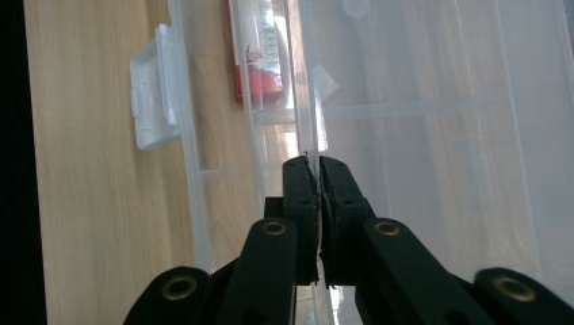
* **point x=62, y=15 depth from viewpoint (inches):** 9.8
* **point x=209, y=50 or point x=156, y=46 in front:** point x=156, y=46
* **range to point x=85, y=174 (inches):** 9.4
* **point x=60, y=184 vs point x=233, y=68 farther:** point x=233, y=68
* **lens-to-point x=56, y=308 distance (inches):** 8.8
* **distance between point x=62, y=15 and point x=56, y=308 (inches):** 9.4
